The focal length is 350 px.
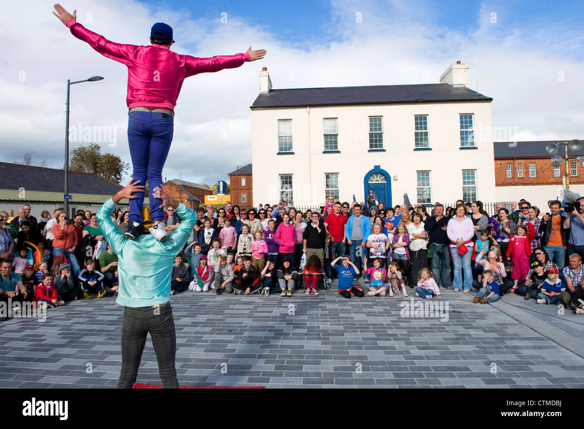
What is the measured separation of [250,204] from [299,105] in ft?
120

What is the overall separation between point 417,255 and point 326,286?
239 cm

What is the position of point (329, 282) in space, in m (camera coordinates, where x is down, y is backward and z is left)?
(1.84, -9.40, -1.01)

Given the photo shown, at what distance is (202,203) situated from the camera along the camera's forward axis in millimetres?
71562

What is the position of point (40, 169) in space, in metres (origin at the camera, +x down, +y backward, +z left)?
(-4.32, -33.25, 23.97)

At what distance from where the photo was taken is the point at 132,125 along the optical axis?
3.09 meters

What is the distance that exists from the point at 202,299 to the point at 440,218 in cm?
602

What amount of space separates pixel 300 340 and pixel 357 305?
2356mm

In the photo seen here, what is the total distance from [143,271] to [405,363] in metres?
3.17

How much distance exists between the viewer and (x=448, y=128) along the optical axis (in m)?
19.0

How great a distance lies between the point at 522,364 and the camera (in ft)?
13.4

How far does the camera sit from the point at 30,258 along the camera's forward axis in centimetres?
765

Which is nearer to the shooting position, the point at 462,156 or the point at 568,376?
the point at 568,376

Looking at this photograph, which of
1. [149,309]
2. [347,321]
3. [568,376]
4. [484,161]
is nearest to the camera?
[149,309]

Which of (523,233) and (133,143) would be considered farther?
(523,233)

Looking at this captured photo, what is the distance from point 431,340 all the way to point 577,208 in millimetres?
5472

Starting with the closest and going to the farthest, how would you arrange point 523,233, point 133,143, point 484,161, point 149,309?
point 149,309, point 133,143, point 523,233, point 484,161

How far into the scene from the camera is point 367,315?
6.28 m

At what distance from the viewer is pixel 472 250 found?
816 cm

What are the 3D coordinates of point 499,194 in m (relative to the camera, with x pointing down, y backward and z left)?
(-1.90, -33.56, -19.96)

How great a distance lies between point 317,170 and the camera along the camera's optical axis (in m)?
19.1
